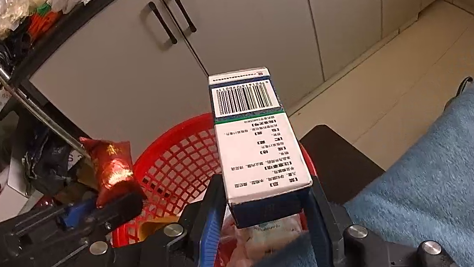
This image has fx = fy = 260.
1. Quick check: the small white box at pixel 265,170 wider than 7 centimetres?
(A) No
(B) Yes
(A) No
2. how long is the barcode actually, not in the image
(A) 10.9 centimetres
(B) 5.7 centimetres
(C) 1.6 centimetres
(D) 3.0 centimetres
(D) 3.0 centimetres
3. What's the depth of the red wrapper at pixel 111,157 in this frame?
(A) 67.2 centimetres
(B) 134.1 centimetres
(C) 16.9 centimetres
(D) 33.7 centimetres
(C) 16.9 centimetres
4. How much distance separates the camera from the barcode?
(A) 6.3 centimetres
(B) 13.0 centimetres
(B) 13.0 centimetres
